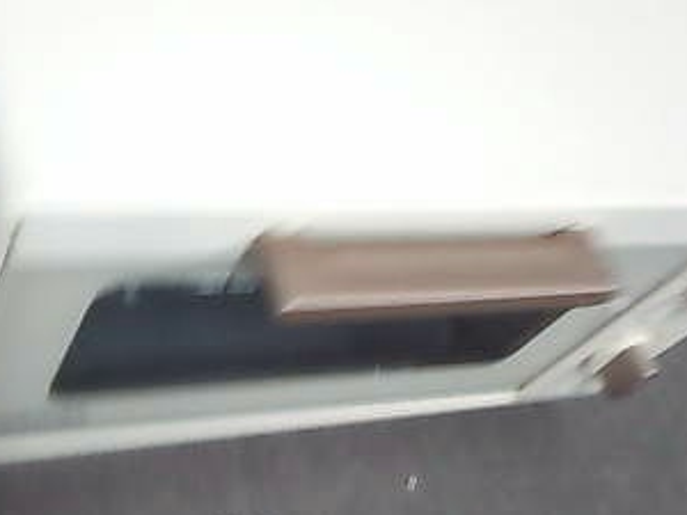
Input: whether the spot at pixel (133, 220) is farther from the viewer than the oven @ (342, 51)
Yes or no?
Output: no
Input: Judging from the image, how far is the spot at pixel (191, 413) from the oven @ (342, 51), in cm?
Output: 17.2 cm
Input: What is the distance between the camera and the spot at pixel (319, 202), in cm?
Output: 31.4 cm
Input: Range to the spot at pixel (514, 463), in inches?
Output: 22.1 in
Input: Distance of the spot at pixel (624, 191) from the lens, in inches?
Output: 15.0 in
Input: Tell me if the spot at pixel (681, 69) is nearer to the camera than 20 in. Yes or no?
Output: yes
